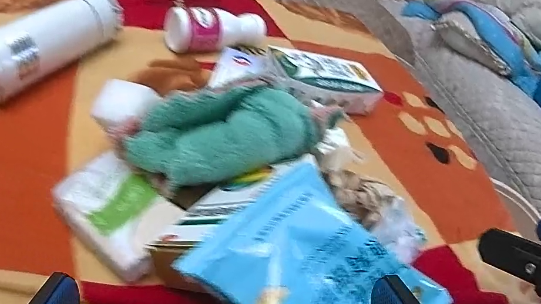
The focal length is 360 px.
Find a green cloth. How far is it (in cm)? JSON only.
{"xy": [225, 136], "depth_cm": 23.5}
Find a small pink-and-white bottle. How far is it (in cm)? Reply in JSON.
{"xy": [213, 27], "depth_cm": 40.0}
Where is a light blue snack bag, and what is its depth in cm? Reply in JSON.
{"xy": [319, 280], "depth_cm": 15.2}
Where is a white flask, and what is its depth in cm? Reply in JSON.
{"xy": [43, 48], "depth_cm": 30.8}
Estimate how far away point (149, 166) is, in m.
0.230
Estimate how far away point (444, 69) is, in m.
1.154
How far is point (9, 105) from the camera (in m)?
0.307
